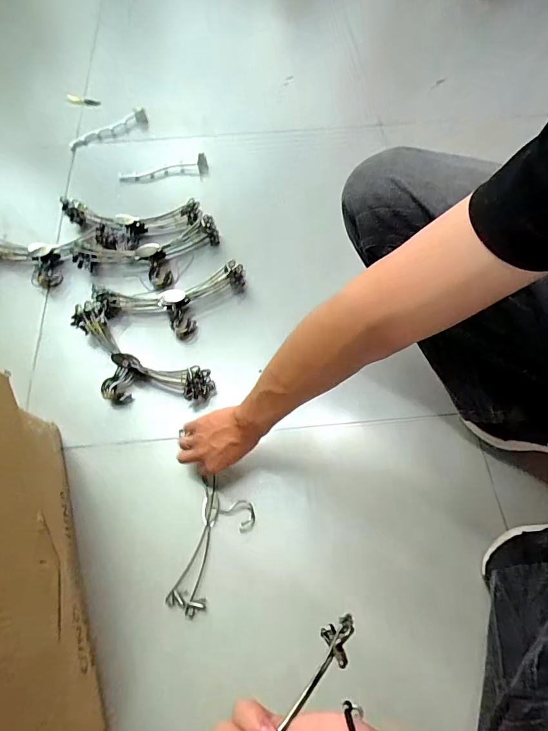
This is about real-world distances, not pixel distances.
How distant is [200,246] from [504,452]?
0.690 meters

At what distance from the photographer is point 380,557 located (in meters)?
0.614

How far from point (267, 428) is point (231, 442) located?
0.206 ft

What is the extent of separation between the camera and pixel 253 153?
100.4 cm

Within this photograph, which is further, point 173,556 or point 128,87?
point 128,87

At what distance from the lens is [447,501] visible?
2.083ft

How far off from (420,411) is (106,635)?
58.2 centimetres

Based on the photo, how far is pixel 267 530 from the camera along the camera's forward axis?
2.034 ft

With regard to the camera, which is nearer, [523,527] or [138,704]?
[138,704]

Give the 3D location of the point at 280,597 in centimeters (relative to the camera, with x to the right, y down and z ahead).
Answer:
(0.9, 34.4, 58.6)

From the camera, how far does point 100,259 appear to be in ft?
2.612

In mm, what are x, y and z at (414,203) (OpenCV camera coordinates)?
(161, -185, 451)

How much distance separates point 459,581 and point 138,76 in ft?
4.024

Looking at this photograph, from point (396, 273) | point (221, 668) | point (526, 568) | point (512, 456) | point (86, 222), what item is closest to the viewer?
point (396, 273)

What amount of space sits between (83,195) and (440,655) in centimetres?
135.1

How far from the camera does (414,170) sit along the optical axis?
451 mm

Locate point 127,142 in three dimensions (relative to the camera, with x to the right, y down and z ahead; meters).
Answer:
(-0.372, -0.567, 1.006)

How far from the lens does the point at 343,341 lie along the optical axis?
0.344 m

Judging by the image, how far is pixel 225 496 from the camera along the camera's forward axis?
2.073 feet

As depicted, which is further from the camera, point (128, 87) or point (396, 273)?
point (128, 87)

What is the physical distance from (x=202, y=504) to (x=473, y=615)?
0.425 metres

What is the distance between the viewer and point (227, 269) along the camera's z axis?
75.3 cm

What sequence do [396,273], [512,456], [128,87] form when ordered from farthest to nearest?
[128,87], [512,456], [396,273]
